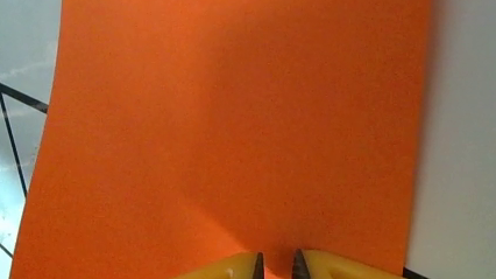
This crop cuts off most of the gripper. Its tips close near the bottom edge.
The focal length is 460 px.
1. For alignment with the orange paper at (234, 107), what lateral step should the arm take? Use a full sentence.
Relative to the jaws, the side-to-side position of the orange paper is 0.01 meters to the left.
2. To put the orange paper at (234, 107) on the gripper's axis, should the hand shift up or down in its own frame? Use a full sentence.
For pointing at the orange paper at (234, 107), the required vertical shift in the gripper's frame is up.
